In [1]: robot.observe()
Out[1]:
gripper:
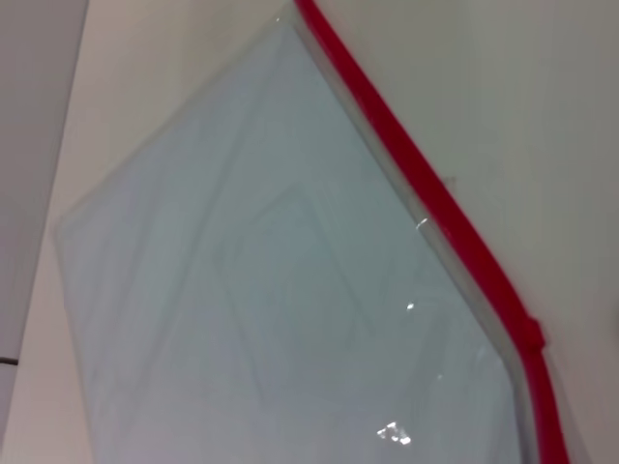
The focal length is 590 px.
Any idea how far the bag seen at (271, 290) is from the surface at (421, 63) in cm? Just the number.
14.3
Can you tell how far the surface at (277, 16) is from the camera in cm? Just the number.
36.5
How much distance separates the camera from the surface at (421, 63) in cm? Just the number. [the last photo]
29.8
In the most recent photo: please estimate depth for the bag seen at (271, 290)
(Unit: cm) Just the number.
32.4
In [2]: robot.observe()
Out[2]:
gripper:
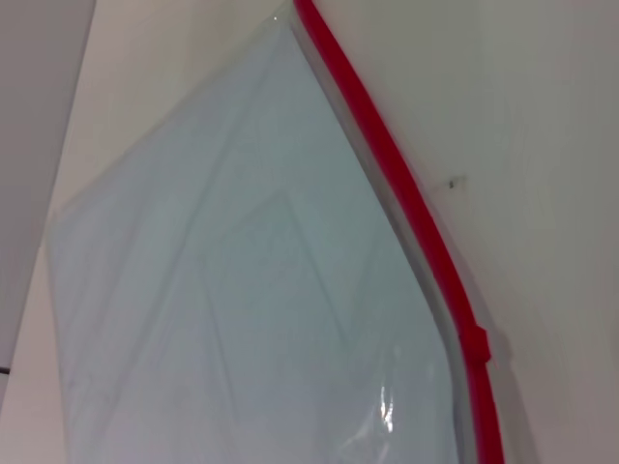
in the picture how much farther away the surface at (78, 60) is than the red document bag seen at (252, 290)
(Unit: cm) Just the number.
21.9
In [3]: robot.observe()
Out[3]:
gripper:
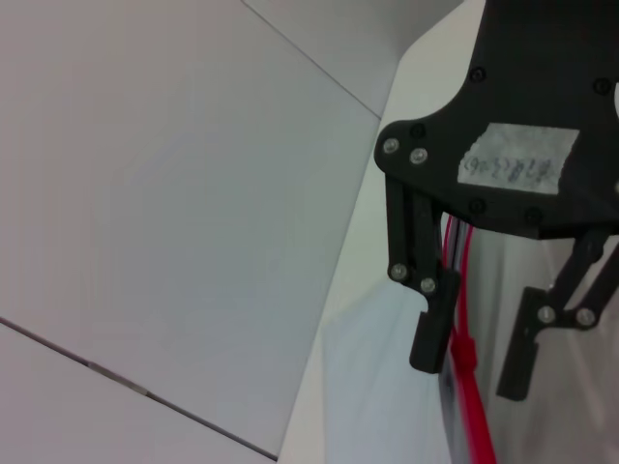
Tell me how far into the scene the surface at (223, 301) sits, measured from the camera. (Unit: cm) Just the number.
51.5
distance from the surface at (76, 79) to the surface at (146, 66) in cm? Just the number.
7.4
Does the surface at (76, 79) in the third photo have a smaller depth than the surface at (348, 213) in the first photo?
no
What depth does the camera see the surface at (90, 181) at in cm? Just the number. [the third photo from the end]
44.1
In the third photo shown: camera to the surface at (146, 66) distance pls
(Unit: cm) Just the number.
55.8
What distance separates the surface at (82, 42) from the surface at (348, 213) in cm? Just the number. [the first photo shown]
34.8
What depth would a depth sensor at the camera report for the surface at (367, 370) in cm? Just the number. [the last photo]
44.7
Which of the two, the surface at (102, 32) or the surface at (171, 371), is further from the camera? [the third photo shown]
surface at (102, 32)
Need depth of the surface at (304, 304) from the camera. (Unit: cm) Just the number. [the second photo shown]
27.8
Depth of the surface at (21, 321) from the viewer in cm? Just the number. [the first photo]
43.2
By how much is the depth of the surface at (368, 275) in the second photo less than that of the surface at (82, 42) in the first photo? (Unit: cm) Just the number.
26.5
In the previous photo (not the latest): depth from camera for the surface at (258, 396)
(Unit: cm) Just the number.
28.5
